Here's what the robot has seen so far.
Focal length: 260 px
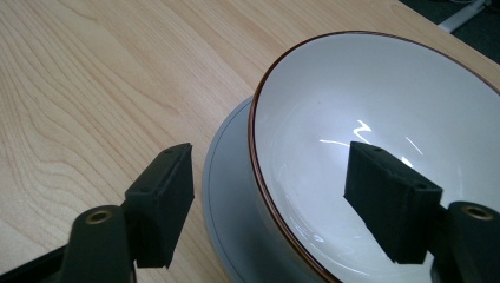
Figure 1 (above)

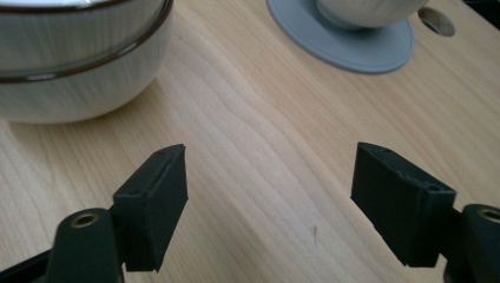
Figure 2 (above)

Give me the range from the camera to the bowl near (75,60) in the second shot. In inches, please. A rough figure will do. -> Maybe 3 inches.
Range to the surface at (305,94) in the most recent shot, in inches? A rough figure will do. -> I'd say 8 inches.
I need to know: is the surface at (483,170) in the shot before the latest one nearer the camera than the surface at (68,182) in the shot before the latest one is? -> yes
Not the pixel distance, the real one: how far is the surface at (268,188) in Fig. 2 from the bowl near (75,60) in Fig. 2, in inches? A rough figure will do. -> That's roughly 5 inches.
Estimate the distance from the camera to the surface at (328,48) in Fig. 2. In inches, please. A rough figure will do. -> 9 inches.
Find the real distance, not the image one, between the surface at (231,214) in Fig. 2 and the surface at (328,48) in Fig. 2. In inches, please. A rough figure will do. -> That's roughly 6 inches.
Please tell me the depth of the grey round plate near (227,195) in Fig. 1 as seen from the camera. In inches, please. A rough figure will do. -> 6 inches from the camera.
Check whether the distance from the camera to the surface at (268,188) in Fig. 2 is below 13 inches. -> yes
